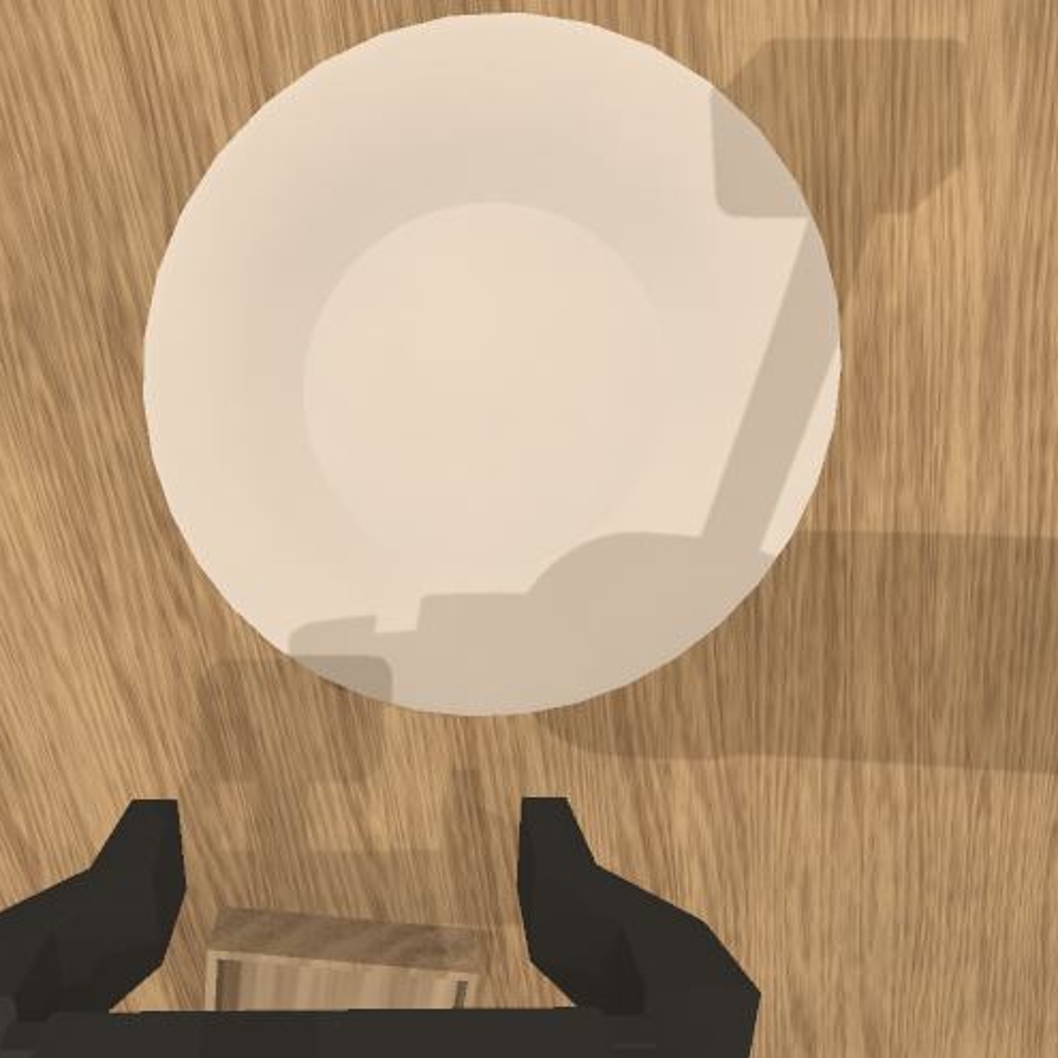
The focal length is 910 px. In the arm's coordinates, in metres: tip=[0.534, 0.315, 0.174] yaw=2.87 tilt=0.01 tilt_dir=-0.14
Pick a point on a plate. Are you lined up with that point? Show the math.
Plate: pixel (492, 364)
Where the gripper would land: (367, 674)
Offset right in the image ≈ 0.035 m
Offset up in the image ≈ 0.086 m
Image right, in the arm's axes = (cos(yaw), sin(yaw)) = (cos(2.87), sin(2.87)) = (-0.963, 0.268)
Image up, in the arm's axes = (-sin(yaw), cos(yaw)) = (-0.268, -0.963)
Move = offset right × image right + offset up × image up = 0.035 × (-0.963, 0.268) + 0.086 × (-0.268, -0.963) = (-0.057, -0.073) m
Target = tip + move = (0.534, 0.315) + (-0.057, -0.073) = (0.477, 0.242) m
Distance to move = √((-0.057)² + (-0.073)²) = 0.093 m
Lined up (within 0.02 m)? 0.093 ≥ 0.02, so no
